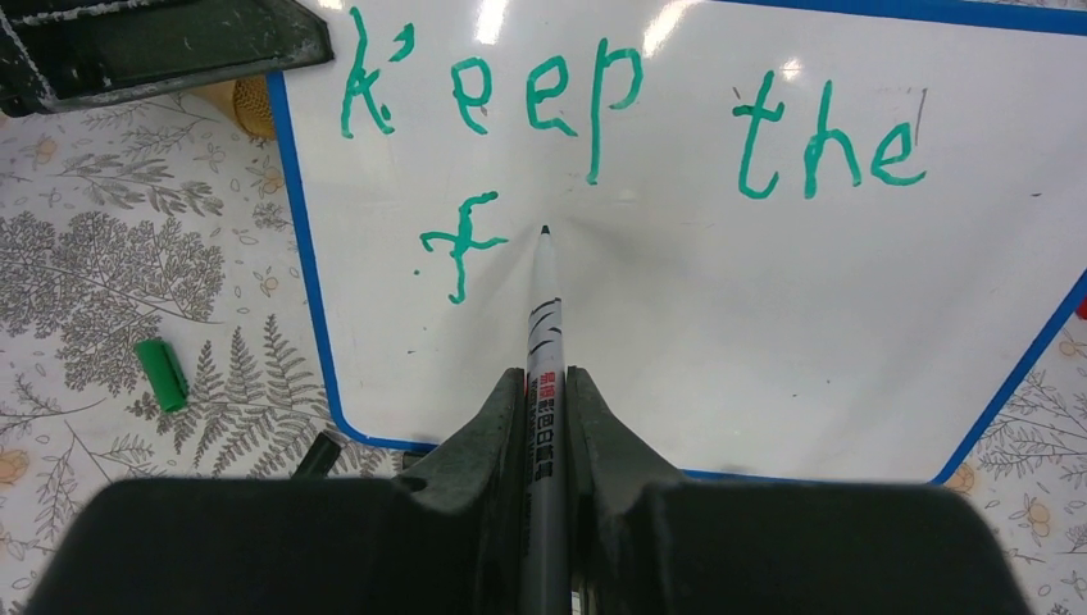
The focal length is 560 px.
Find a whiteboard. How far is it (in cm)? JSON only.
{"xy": [805, 319], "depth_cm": 22.4}
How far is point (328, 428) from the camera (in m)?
0.297
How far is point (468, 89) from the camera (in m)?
0.181
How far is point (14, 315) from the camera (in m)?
0.311
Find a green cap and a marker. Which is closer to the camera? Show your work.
Green cap: pixel (157, 355), depth: about 29.6 cm
Marker: pixel (545, 566), depth: about 9.1 cm
Comparison: 9.1 < 29.6
Closer: marker
